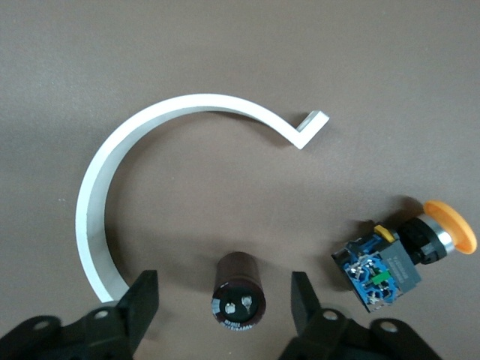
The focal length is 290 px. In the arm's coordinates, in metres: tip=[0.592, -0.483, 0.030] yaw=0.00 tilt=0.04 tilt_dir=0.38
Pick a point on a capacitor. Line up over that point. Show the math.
Capacitor: at (238, 301)
Spot straight below the gripper: (224, 293)
Offset right in the image: about 0.007 m
Offset up in the image: about 0.002 m
Image right, in the arm's axes = (cos(yaw), sin(yaw)) = (cos(0.00), sin(0.00)) = (1.000, 0.000)
Image up, in the arm's axes = (-sin(yaw), cos(yaw)) = (0.000, 1.000)
Move = offset right * image right + offset up * image up = 0.007 * (1.000, 0.000) + 0.002 * (0.000, 1.000) = (0.007, 0.002) m
Target = tip + move = (0.592, -0.483) + (0.007, 0.002) = (0.599, -0.481) m
Length of the move = sqrt(0.007^2 + 0.002^2) = 0.007 m
Lined up before the move (within 0.02 m)? 0.007 < 0.02, so yes
